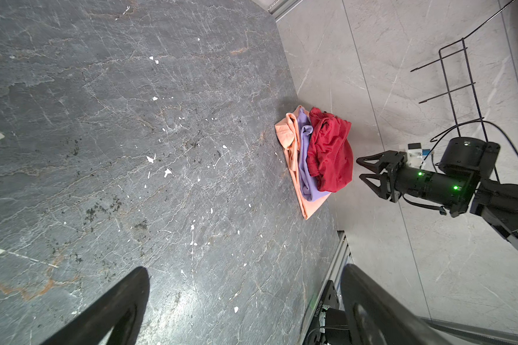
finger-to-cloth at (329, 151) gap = 43.3 centimeters
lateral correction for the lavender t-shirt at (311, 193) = Right
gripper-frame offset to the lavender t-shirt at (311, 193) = Right: 16.0 centimeters, then down: 17.3 centimeters, then forward: 32.9 centimeters
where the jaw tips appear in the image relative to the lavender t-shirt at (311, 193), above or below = Below
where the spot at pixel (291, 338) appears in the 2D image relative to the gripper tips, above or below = Below
